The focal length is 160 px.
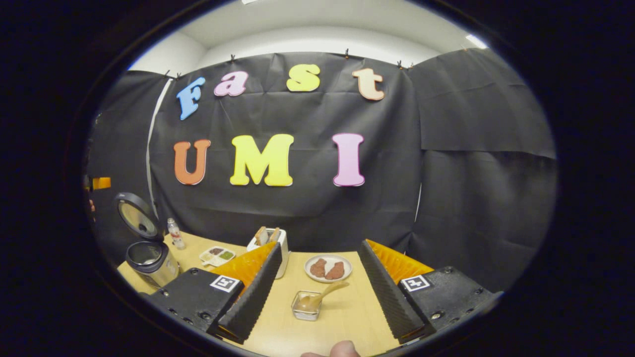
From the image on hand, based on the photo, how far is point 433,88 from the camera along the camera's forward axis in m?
0.646

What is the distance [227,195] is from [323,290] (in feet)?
2.494

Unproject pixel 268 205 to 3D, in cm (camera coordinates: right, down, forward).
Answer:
(-28.3, 15.7, 86.7)

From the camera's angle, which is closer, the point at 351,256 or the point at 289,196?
the point at 351,256

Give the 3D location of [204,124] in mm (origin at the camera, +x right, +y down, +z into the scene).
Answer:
(-710, -402, 744)

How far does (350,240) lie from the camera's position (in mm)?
904

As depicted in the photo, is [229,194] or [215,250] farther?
[229,194]

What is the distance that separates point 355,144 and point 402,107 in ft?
1.551

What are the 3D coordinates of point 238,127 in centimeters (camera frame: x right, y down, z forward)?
(-46.4, -35.8, 80.5)

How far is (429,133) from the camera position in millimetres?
783

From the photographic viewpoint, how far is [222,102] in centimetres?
75.3

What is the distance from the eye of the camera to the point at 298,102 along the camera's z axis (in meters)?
0.827

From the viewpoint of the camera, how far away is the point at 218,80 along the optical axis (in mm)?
707

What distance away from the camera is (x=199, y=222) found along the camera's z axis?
2.593 ft

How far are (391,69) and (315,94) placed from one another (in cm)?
67.8

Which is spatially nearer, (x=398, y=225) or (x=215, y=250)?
(x=215, y=250)

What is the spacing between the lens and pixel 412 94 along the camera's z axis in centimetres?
83.2

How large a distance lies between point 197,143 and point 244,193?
485mm

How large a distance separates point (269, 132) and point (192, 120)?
57.0cm

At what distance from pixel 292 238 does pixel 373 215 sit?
50.5 centimetres

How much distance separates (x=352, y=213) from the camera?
900 millimetres
